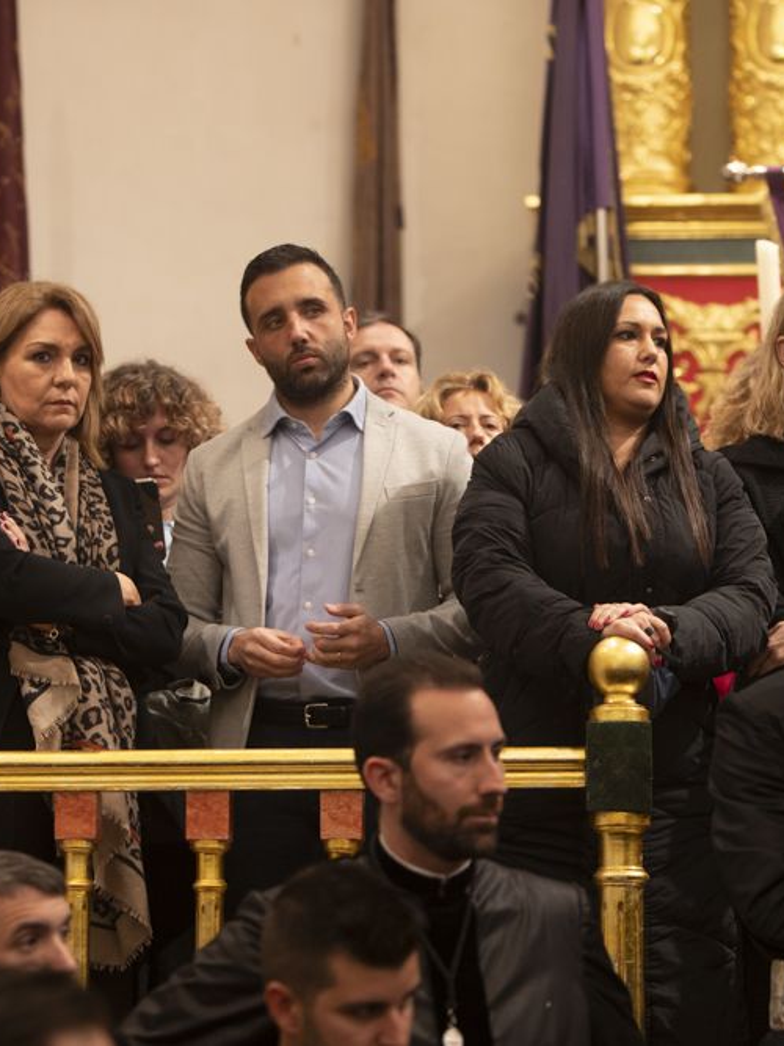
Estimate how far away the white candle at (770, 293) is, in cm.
1320.5
